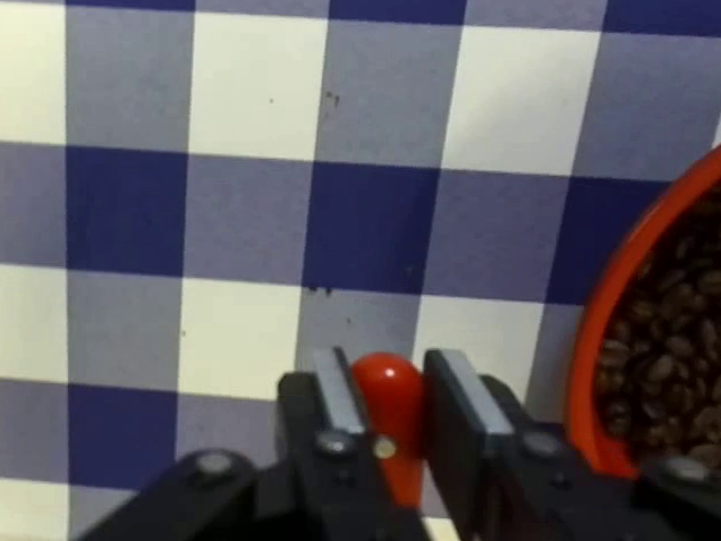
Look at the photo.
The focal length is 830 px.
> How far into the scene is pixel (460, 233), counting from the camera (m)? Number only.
0.285
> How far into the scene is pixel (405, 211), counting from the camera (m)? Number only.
0.281
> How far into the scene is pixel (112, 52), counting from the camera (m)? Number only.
0.260
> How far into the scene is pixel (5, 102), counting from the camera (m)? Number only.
0.262
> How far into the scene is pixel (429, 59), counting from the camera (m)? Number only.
0.268
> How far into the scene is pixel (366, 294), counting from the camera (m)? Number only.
0.289
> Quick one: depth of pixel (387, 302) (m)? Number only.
0.290
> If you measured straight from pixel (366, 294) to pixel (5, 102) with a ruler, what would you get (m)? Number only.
0.137
